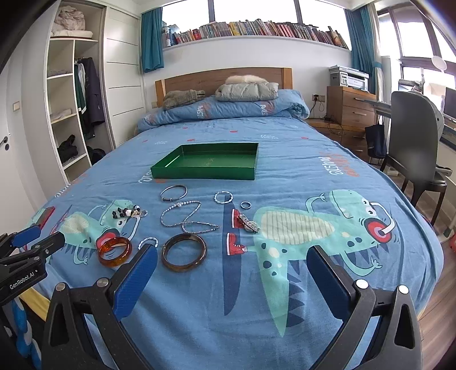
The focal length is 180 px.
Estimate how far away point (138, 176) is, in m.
0.526
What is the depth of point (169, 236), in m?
0.301
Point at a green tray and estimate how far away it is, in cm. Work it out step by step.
Pixel: (230, 161)
Edge pixels: (158, 161), (256, 161)
Apparent size = 256 - 158 = 98 px
Physical size: about 31.4 cm
Depth = focal length * physical size / apparent size = 180 * 31.4 / 98 = 57.7 cm
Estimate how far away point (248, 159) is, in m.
0.557
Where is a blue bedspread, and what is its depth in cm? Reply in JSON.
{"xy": [252, 307], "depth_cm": 18.5}
